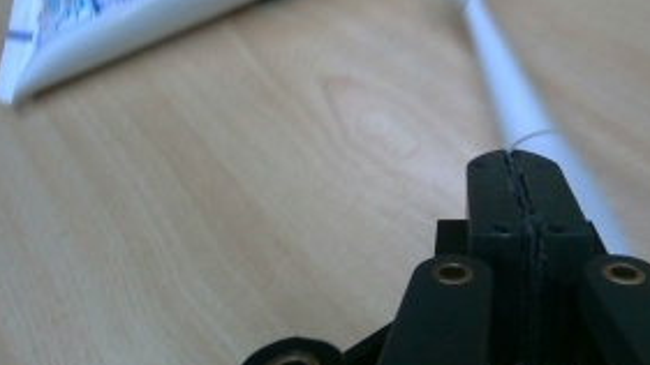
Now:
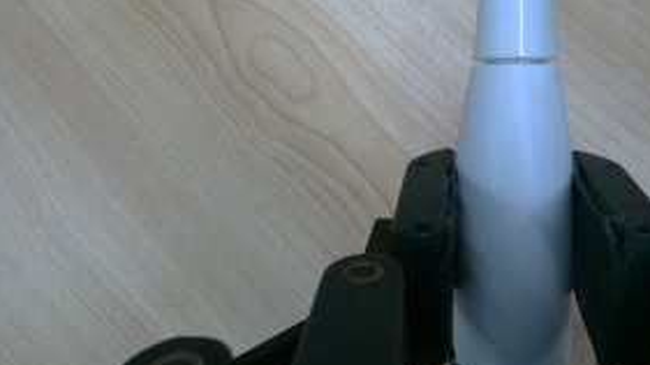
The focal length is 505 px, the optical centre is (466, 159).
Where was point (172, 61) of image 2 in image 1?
[289, 136]
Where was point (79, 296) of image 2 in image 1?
[185, 361]
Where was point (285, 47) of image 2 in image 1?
[389, 115]
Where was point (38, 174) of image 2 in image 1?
[161, 243]
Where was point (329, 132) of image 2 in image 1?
[432, 182]
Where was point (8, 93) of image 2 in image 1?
[145, 176]
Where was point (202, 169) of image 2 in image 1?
[312, 226]
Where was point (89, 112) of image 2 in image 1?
[212, 185]
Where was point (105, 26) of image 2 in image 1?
[233, 114]
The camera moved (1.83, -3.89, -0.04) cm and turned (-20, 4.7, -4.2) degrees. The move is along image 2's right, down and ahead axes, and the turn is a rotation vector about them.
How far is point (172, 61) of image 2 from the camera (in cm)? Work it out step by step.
Same point in image 1: (289, 136)
Lens distortion: small
Without the rotation = (289, 136) rotated by (20, -4.7, 4.2) degrees = (232, -72)
Shift in y = -72 - 61 = -133 px
Pixels from centre = -72 - 159 = -231 px
Depth = (focal length * move down - pixels from centre * move ahead) / shift = (505 * (-3.89) - (-231) * (-0.04)) / (-133) = (-1964.45 - 9.24) / (-133) = -1973.69 / (-133) = 14.8 cm
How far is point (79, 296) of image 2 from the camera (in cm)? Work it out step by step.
Same point in image 1: (185, 361)
Lens distortion: small
Without the rotation = (185, 361) rotated by (20, -4.7, 4.2) degrees = (142, 158)
Shift in y = 158 - 296 = -138 px
Pixels from centre = 158 - 159 = -1 px
Depth = (focal length * move down - pixels from centre * move ahead) / shift = (505 * (-3.89) - (-1) * (-0.04)) / (-138) = (-1964.45 - 0.04) / (-138) = -1964.49 / (-138) = 14.2 cm
